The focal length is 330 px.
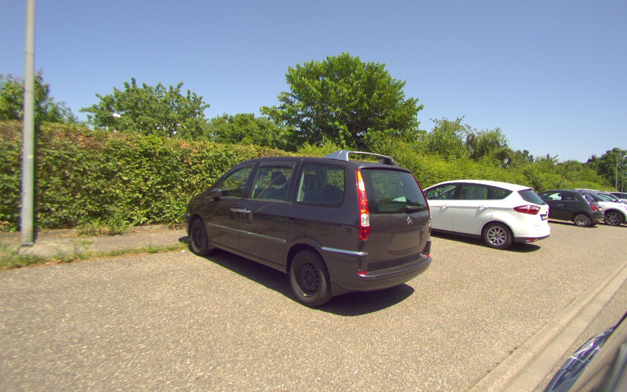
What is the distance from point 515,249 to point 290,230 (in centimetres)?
635

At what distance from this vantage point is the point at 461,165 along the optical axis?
710 inches

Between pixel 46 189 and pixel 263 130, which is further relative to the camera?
pixel 263 130

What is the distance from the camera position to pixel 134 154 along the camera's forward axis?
23.2 feet

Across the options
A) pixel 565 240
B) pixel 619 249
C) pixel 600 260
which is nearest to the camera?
pixel 600 260

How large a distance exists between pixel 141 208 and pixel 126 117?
10.9 meters

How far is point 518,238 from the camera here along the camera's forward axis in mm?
7878

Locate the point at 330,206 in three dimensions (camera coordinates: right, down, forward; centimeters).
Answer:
(19, 11, 372)

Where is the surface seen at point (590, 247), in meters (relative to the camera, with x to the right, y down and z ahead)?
(7.28, 1.29, 8.85)

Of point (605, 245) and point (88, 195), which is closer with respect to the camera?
point (88, 195)

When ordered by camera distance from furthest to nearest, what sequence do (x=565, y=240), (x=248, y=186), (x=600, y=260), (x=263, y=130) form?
(x=263, y=130)
(x=565, y=240)
(x=600, y=260)
(x=248, y=186)

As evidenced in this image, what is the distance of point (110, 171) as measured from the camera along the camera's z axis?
6875 millimetres

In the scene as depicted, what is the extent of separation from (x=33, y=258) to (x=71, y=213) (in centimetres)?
186

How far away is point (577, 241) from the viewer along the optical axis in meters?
9.66

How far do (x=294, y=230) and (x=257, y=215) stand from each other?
2.45 feet

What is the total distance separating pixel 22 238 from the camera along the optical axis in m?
5.37

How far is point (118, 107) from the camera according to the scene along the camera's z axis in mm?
16193

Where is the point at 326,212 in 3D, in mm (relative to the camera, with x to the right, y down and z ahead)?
(143, 178, 3747)

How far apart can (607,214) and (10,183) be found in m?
20.0

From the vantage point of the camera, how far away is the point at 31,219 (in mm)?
6094

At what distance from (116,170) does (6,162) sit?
1759mm

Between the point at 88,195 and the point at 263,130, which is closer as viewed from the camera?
the point at 88,195

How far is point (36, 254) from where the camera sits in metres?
4.89
